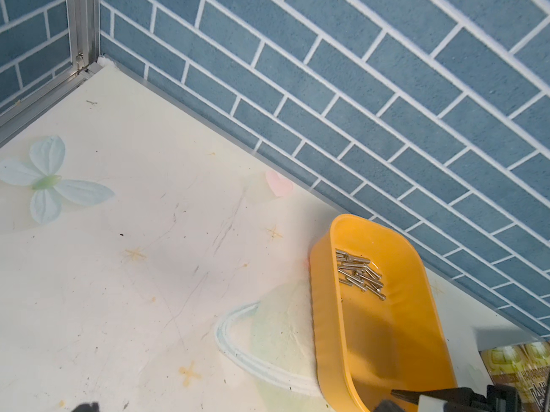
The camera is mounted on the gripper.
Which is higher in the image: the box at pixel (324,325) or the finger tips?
the box at pixel (324,325)
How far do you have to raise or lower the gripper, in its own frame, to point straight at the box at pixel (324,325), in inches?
5.8 inches down
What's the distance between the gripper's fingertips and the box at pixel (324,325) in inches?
10.7 inches
